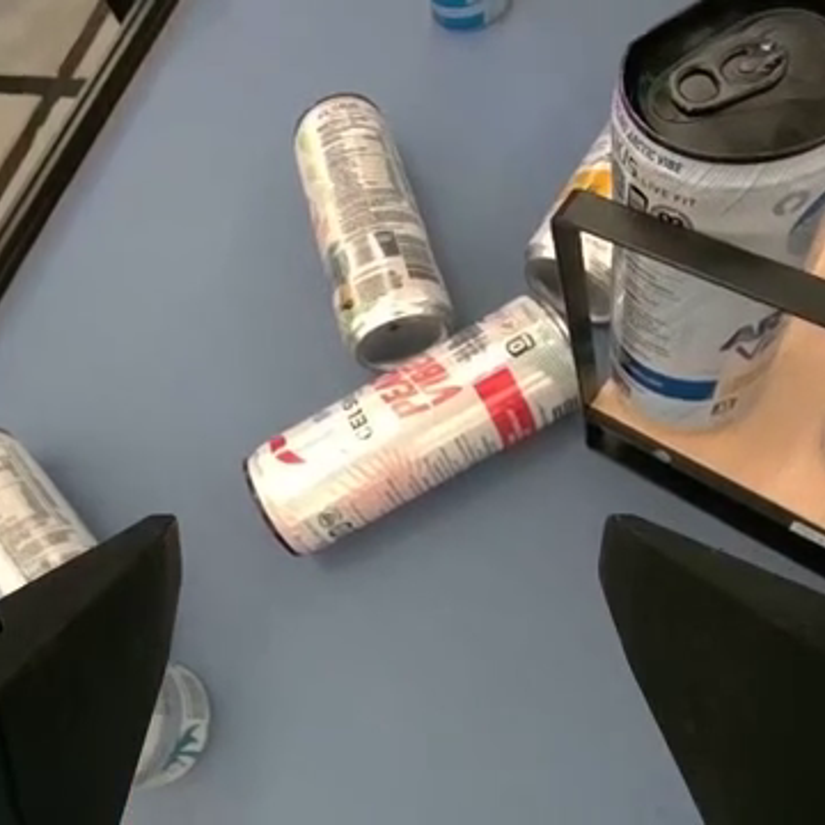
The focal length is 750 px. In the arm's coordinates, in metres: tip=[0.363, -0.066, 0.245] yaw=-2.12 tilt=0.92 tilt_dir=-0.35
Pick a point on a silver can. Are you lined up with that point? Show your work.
Silver can: at (745, 101)
Where the gripper would land, going straight down: (502, 753)
Error right in the picture ≈ 0.081 m
Error up in the picture ≈ 0.101 m
Picture right, in the arm's axes = (cos(yaw), sin(yaw)) = (cos(-2.12), sin(-2.12)) = (-0.522, -0.853)
Picture up, in the arm's axes = (-sin(yaw), cos(yaw)) = (0.853, -0.522)
Move = error right × picture right + error up × picture up = 0.081 × (-0.522, -0.853) + 0.101 × (0.853, -0.522) = (0.044, -0.122) m
Goal = tip + move = (0.363, -0.066) + (0.044, -0.122) = (0.407, -0.188) m
Distance to move = √(0.044² + (-0.122)²) = 0.130 m
Lined up (within 0.02 m)? 0.130 ≥ 0.02, so no
